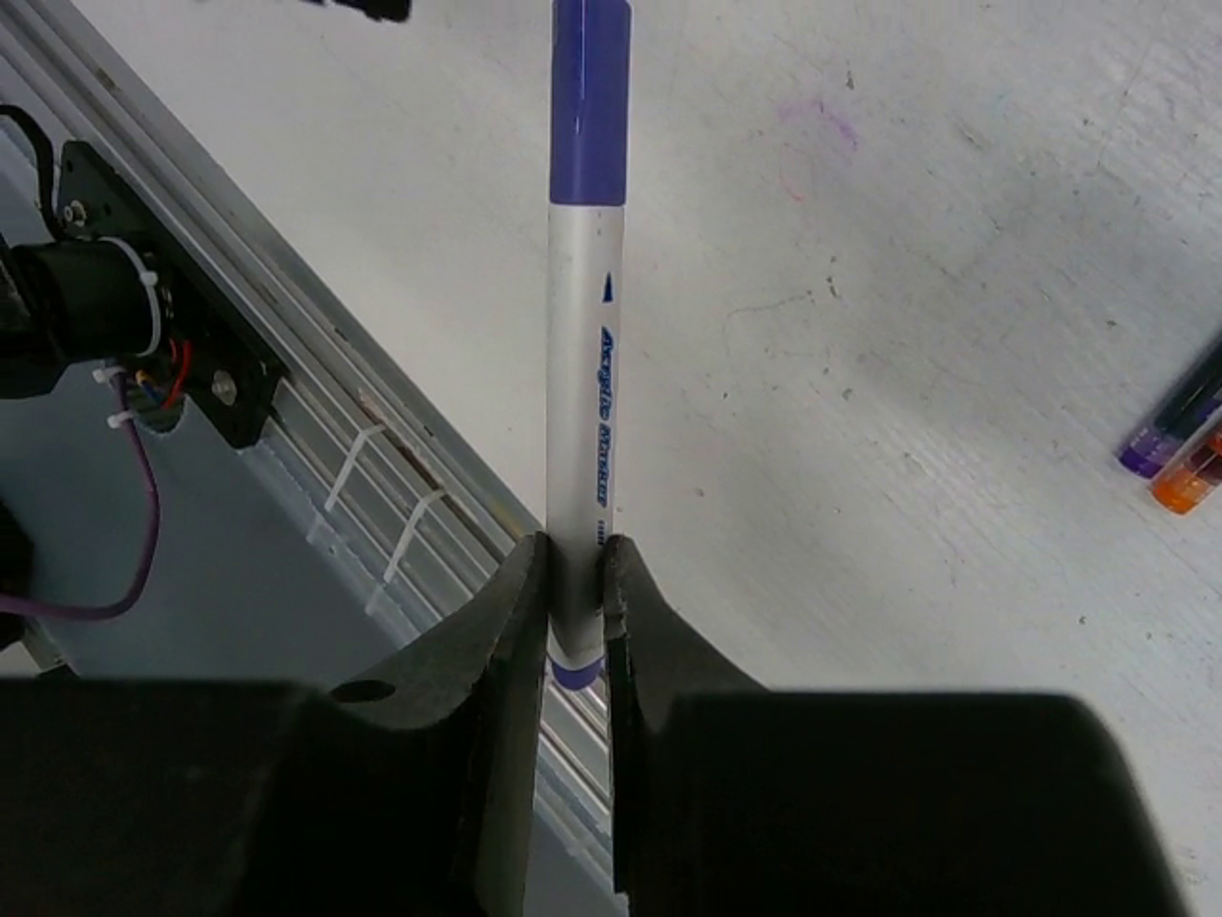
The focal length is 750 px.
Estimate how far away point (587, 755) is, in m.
0.355
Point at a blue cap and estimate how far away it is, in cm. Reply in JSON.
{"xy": [600, 56], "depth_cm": 11.2}
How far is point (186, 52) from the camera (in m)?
0.356
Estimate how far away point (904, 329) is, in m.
0.222
